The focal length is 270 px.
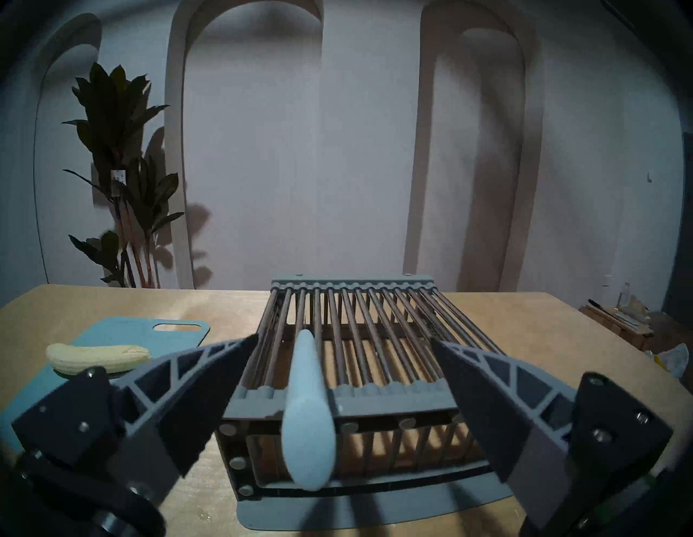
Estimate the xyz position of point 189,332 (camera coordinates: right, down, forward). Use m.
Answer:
(-0.219, 0.090, 0.358)

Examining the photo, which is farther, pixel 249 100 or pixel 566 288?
pixel 566 288

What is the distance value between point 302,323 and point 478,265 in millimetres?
1799

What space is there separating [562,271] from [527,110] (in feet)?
3.53

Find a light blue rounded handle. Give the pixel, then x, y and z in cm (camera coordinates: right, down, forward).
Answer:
(307,412), at (-1.2, 5.1, 9.0)

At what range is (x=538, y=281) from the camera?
63.02 inches

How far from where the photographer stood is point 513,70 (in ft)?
4.57

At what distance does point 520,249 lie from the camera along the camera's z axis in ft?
5.19

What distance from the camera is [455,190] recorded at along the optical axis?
62.94 inches

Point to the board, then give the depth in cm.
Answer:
[120,334], 33.0 cm

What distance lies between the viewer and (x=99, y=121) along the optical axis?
903 millimetres

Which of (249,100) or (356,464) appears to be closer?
(356,464)

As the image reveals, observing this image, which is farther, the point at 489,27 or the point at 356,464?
the point at 489,27

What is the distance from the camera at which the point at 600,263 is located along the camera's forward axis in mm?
1606

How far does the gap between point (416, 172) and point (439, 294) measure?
1.41m

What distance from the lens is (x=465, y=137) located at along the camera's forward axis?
1.51m

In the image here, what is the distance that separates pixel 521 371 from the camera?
73 mm

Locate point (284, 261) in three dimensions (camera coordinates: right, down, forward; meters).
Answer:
(-0.365, -0.047, 1.655)

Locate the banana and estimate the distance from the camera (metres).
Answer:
(99, 357), 0.244 metres

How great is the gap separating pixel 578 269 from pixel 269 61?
2.36m
